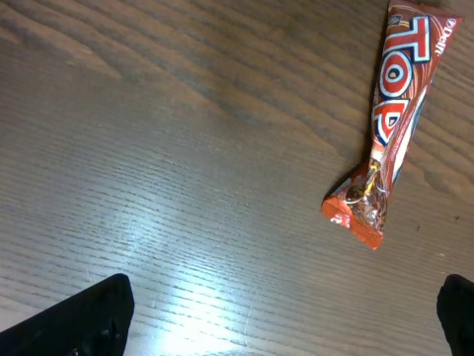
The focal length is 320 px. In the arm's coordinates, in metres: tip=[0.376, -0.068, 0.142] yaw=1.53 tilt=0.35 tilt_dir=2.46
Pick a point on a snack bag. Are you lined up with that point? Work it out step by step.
Snack bag: pixel (422, 26)
Going straight down, the gripper lands at: (240, 188)
Offset right in the image ≈ 0.119 m
Offset up in the image ≈ 0.115 m
Image right, in the arm's axes = (cos(yaw), sin(yaw)) = (cos(1.53), sin(1.53)) = (0.041, 0.999)
Image up, in the arm's axes = (-sin(yaw), cos(yaw)) = (-0.999, 0.041)
Move = offset right × image right + offset up × image up = 0.119 × (0.041, 0.999) + 0.115 × (-0.999, 0.041) = (-0.110, 0.124) m
Target = tip + move = (0.376, -0.068) + (-0.110, 0.124) = (0.266, 0.056) m
Distance to move = √((-0.110)² + 0.124²) = 0.166 m
Lined up (within 0.02 m)? 0.166 ≥ 0.02, so no
